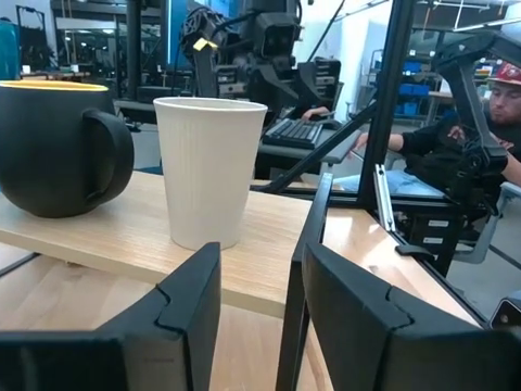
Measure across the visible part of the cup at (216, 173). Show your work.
Actual size ≈ 6.4 cm
Endpoints: (163, 172), (252, 175)
Size in the image = √((252 − 163)² + (175 − 172)²) = 89 px
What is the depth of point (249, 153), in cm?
24.4
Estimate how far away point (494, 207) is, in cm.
85.7
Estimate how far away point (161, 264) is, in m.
0.244
